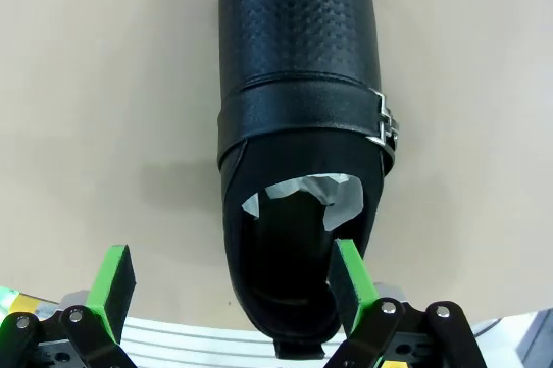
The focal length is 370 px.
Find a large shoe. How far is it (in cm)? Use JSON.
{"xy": [309, 132], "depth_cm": 13.8}
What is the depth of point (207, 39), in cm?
21.5
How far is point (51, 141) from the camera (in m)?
0.238
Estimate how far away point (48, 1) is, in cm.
21.0
